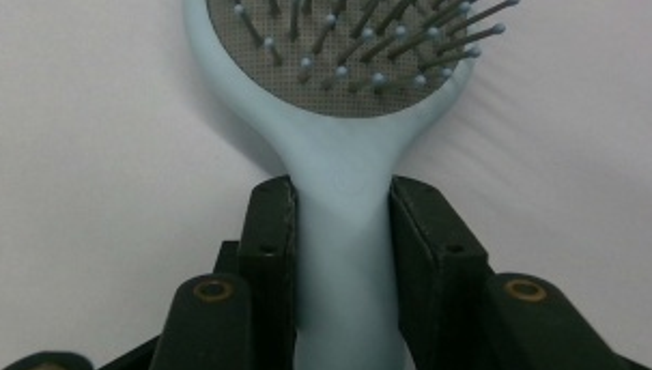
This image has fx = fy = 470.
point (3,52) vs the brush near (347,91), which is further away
Point (3,52), I'd say.

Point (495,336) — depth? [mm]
Maybe 64 millimetres.

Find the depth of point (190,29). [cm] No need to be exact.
9 centimetres or so.

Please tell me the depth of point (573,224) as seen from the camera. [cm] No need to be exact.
The depth is 12 centimetres.

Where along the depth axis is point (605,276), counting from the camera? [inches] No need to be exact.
Approximately 5 inches.

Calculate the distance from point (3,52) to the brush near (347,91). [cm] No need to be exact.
Roughly 9 centimetres.

